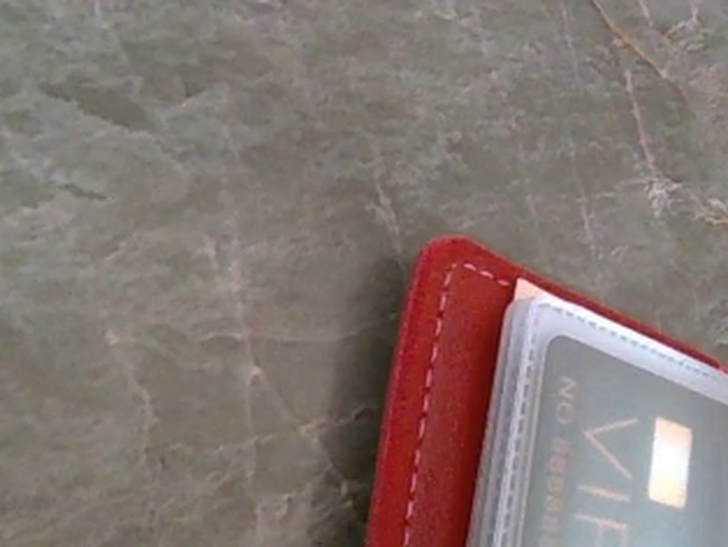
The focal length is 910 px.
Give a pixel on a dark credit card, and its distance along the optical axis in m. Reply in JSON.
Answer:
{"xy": [622, 531], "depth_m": 0.106}

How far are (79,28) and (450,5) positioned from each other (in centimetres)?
4.9

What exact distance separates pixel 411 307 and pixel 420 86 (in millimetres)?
31

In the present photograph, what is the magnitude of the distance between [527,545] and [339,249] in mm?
40

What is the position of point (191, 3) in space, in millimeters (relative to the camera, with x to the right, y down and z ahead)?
(-18, -29, 103)

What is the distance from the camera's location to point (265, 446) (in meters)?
0.10

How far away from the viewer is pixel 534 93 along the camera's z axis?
0.421 ft

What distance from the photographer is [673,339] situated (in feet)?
0.43

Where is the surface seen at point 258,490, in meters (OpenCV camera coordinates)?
(-0.011, 0.023, 0.096)

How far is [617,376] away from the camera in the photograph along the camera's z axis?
0.11 m

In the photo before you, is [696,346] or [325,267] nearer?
[325,267]

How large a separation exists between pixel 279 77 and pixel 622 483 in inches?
2.46

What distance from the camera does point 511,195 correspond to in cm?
12.3

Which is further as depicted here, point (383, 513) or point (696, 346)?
point (696, 346)

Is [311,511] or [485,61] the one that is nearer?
[311,511]

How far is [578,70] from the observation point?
0.441 feet

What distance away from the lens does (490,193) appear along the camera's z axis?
4.76 inches

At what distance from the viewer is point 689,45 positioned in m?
0.15
